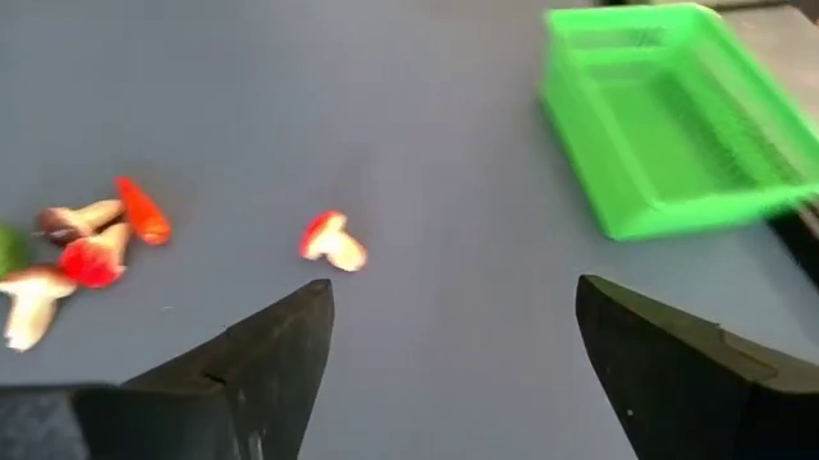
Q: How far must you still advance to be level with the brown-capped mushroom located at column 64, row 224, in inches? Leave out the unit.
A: 3.8
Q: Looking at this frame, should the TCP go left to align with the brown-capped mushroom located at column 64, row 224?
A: Yes.
